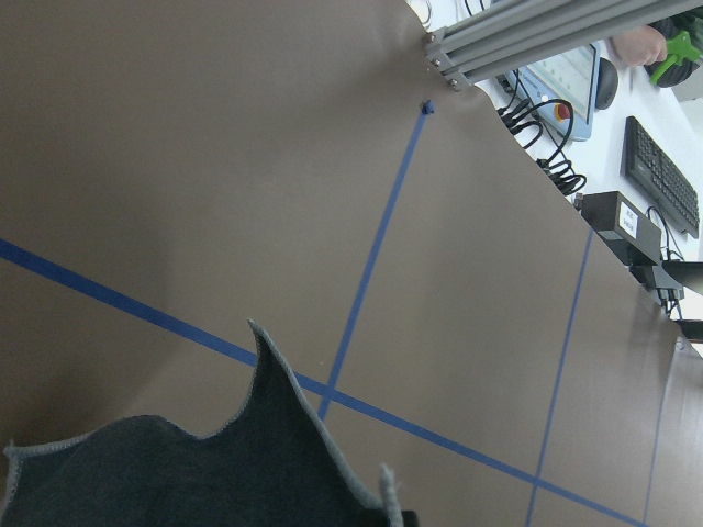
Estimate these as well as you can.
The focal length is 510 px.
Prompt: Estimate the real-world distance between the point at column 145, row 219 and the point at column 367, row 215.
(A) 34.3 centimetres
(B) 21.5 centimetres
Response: B

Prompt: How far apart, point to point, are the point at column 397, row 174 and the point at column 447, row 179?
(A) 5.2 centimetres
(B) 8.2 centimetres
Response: B

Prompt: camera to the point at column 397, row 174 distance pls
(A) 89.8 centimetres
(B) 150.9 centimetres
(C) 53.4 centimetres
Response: C

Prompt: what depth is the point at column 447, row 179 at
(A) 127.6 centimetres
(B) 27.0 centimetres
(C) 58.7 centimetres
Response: C

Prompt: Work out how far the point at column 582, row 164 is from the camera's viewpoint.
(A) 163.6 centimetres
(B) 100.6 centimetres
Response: B

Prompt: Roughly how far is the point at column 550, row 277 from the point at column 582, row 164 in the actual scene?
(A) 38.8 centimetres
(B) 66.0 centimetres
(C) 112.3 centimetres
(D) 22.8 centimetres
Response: A

